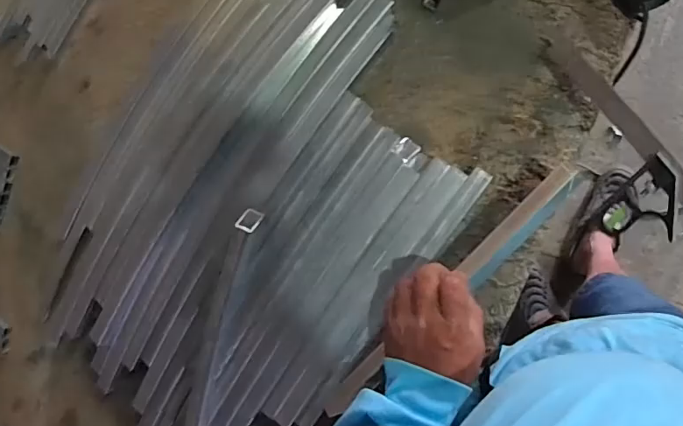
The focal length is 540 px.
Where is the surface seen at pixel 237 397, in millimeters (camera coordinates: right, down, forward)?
(-127, 204, 584)

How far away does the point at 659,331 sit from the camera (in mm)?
500

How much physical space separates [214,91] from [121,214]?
0.18m

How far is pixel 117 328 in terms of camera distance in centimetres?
61.9

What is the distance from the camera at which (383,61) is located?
56.9 cm

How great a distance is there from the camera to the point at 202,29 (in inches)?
23.70

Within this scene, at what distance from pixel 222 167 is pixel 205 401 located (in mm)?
266

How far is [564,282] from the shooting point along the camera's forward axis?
1150 mm

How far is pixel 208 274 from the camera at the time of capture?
588 millimetres

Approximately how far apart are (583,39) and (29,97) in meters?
0.75

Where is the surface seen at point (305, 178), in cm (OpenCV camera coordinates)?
(-3.8, -3.5, 56.6)

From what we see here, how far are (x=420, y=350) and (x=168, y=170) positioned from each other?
0.34m

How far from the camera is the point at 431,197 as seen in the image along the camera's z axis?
0.54 m

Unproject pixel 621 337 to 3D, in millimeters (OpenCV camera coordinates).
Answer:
(281, 129, 486)

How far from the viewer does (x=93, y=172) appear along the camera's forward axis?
0.64 metres

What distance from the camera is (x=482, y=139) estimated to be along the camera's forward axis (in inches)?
21.38
